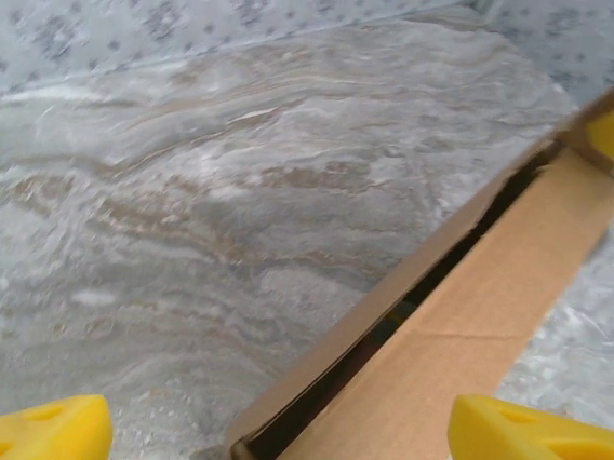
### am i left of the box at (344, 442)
Yes.

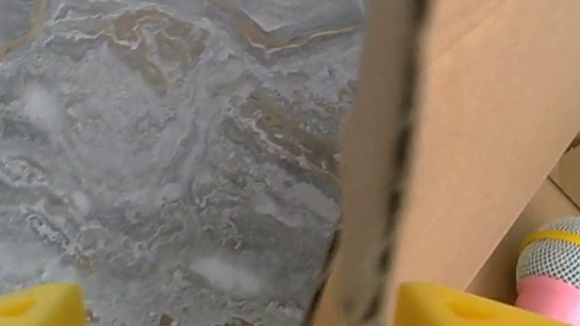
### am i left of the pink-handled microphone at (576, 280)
Yes.

